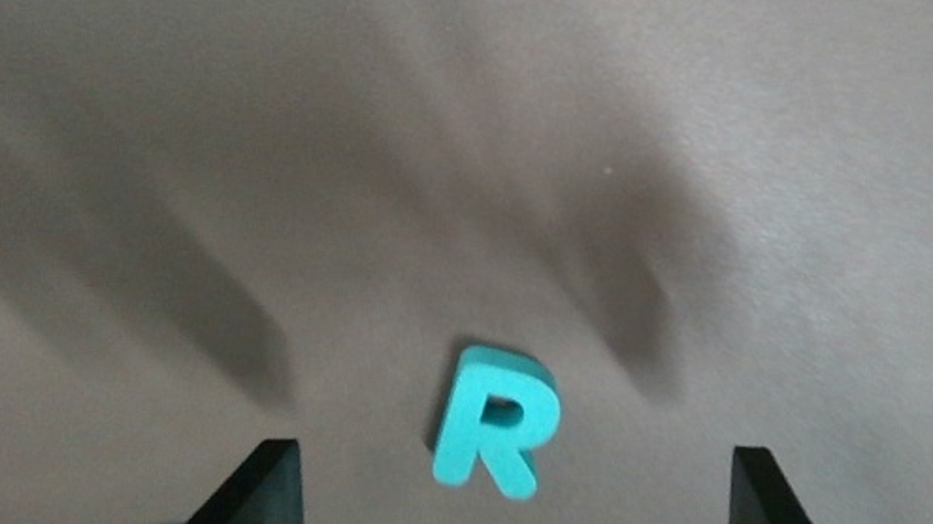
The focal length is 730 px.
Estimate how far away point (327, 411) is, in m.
0.172
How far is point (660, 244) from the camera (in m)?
0.163
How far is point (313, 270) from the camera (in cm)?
16.1
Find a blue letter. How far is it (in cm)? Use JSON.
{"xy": [506, 409], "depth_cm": 17.0}
